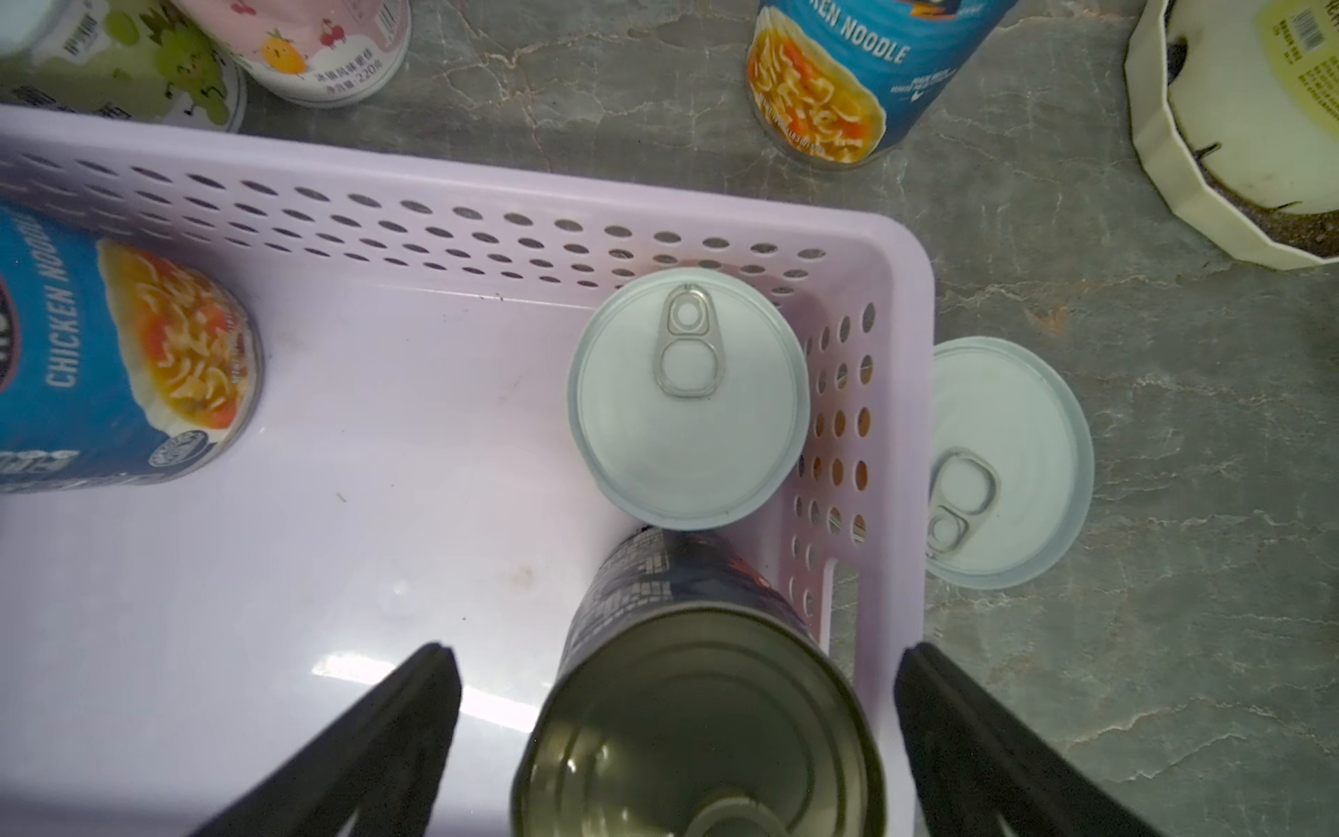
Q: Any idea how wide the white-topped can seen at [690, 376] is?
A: 7.2 centimeters
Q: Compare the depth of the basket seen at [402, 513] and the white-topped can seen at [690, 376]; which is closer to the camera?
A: the white-topped can
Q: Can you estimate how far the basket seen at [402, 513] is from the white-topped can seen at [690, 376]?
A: 13.7 centimeters
